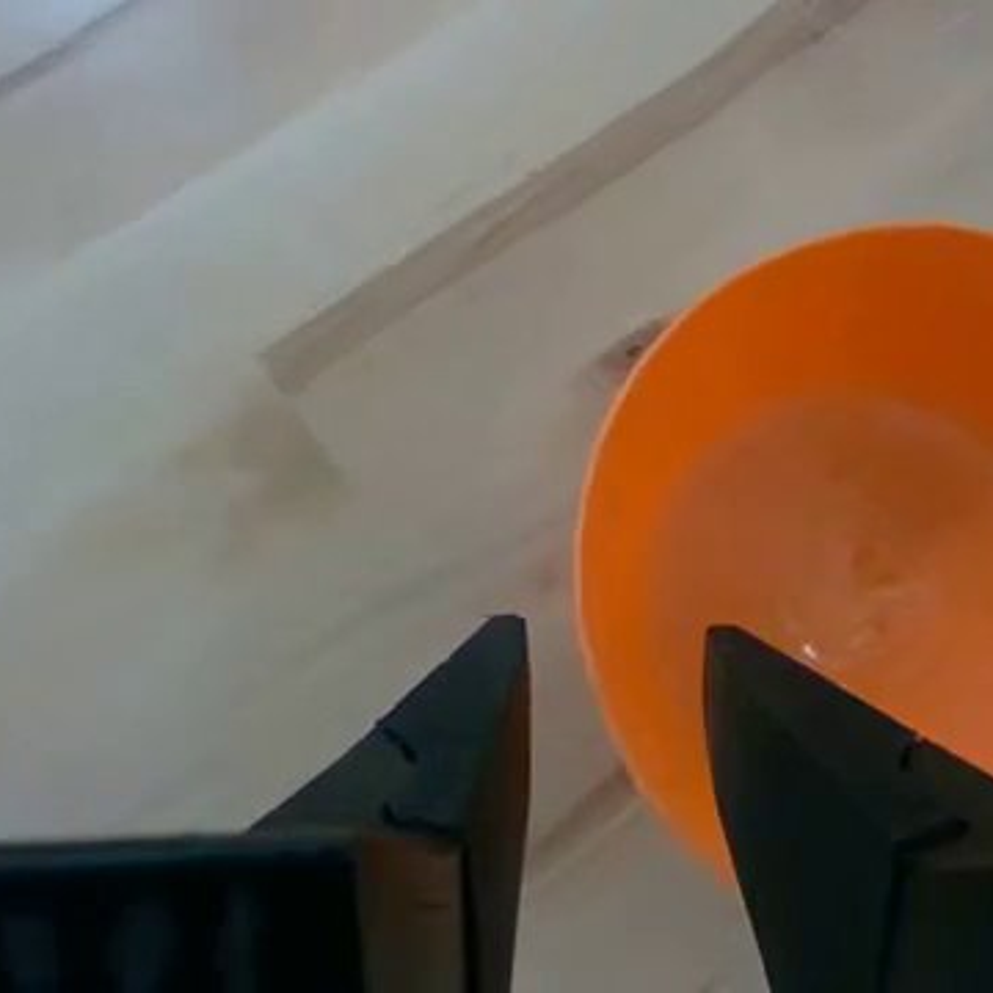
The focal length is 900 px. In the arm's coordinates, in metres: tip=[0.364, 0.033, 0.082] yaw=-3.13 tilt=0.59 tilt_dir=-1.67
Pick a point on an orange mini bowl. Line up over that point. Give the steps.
Orange mini bowl: at (953, 539)
Where the gripper would land: (568, 688)
Gap right in the image ≈ 0.080 m
Gap up in the image ≈ 0.031 m
Image right, in the arm's axes = (cos(yaw), sin(yaw)) = (cos(-3.13), sin(-3.13)) = (-1.000, -0.012)
Image up, in the arm's axes = (-sin(yaw), cos(yaw)) = (0.012, -1.000)
Move = gap right × image right + gap up × image up = 0.080 × (-1.000, -0.012) + 0.031 × (0.012, -1.000) = (-0.080, -0.032) m
New position = tip + move = (0.364, 0.033) + (-0.080, -0.032) = (0.284, 0.001) m
Distance to move = √((-0.080)² + (-0.032)²) = 0.086 m
Already lined up (within 0.02 m)? 0.086 ≥ 0.02, so no
